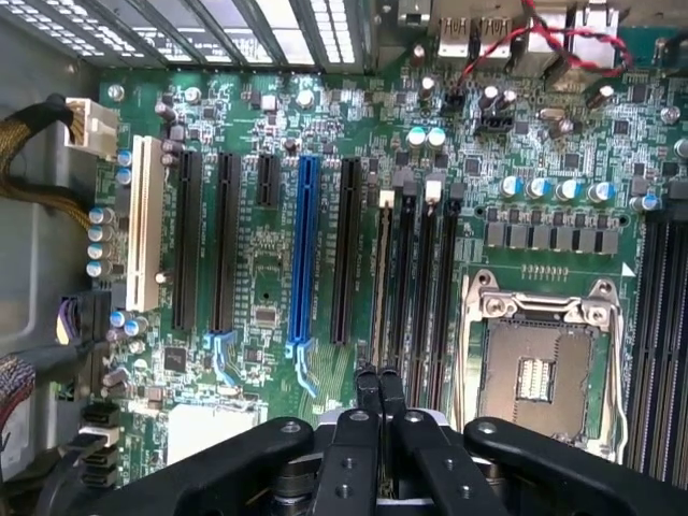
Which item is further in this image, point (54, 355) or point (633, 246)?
point (633, 246)

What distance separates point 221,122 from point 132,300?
0.327ft

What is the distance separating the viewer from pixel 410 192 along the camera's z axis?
0.19 meters

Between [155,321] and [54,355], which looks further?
[155,321]

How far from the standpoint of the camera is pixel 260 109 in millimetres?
212

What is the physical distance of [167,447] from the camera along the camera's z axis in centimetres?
22.6

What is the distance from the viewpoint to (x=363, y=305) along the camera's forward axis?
0.21 m

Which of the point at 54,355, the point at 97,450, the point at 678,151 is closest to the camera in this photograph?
the point at 54,355

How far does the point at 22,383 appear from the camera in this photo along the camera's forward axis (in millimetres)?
150

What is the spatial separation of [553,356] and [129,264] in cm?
21.0

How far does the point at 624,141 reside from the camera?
0.20 meters

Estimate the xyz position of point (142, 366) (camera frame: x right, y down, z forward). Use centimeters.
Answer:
(-10.7, 5.5, 22.5)

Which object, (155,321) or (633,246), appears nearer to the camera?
(633,246)

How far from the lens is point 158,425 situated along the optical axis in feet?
0.74

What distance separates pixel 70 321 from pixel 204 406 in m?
0.08

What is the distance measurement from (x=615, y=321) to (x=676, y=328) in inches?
1.06

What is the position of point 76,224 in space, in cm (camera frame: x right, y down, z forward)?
(-13.8, -2.0, 21.8)

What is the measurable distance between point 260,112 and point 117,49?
0.07 meters

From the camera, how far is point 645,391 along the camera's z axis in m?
0.20

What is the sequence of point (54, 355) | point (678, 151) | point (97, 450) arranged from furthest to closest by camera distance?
point (97, 450) → point (678, 151) → point (54, 355)

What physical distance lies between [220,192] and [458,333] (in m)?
0.13

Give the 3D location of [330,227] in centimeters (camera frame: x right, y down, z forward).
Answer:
(-0.6, -1.8, 21.0)

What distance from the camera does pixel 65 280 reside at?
0.21 metres
